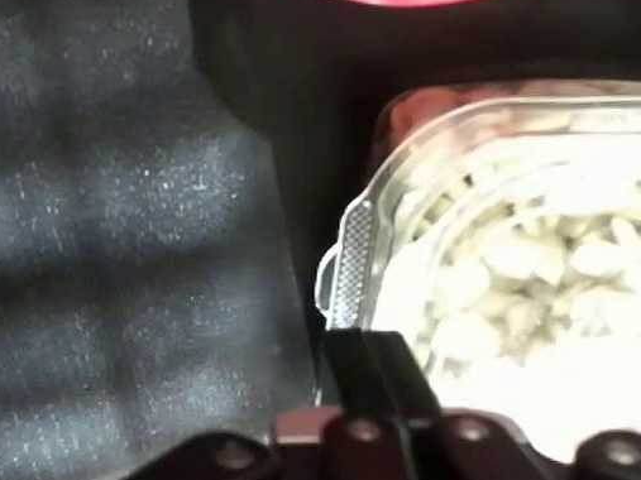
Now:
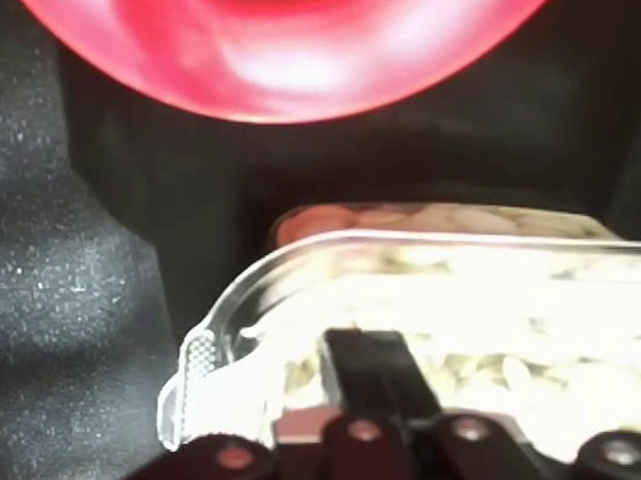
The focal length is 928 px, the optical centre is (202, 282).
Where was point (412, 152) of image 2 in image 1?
[512, 34]
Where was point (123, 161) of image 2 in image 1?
[244, 59]
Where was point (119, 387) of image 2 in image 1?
[236, 279]
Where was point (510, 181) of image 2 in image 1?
[601, 57]
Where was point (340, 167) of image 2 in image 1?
[445, 53]
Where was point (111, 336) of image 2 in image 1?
[230, 231]
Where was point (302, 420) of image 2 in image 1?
moved
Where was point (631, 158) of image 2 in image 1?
out of view
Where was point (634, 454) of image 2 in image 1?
on the gripper
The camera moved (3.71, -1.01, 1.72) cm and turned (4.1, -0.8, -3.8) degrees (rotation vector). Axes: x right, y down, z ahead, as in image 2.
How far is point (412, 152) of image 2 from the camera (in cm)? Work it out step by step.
Same point in image 1: (512, 34)
Lens distortion: small
Without the rotation = (512, 34) rotated by (-4.1, 0.8, 3.8) degrees = (535, 124)
Shift in x = 535 - 412 = 123 px
Pixels from centre = 535 - 202 = 333 px
Depth = (focal length · move right - pixels from centre · move ahead) / shift = (928 · 3.71 - 333 · 1.72) / 123 = (3442.88 - 572.76) / 123 = 2870.12 / 123 = 23.3 cm
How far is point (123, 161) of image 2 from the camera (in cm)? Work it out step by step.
Same point in image 1: (244, 59)
Lens distortion: small
Without the rotation = (244, 59) rotated by (-4.1, 0.8, 3.8) degrees = (269, 132)
Shift in x = 269 - 123 = 146 px
Pixels from centre = 269 - 202 = 67 px
Depth = (focal length · move right - pixels from centre · move ahead) / shift = (928 · 3.71 - 67 · 1.72) / 146 = (3442.88 - 115.24) / 146 = 3327.64 / 146 = 22.8 cm
